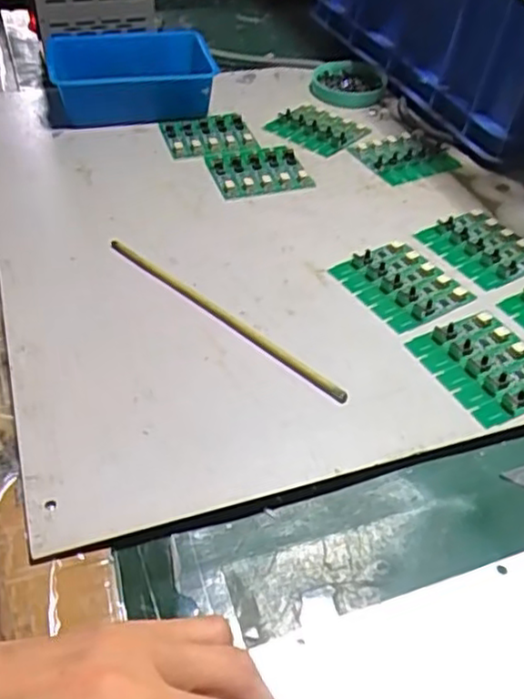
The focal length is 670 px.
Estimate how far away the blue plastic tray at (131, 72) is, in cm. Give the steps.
Edge pixels: (48, 79), (218, 71)
True size ≈ 14.4 cm
Size in pixels = sqrt((218 - 48)^2 + (79 - 71)^2) = 170 px
Depth = focal length * true size / size in pixels = 670 * 14.4 / 170 = 56.8 cm
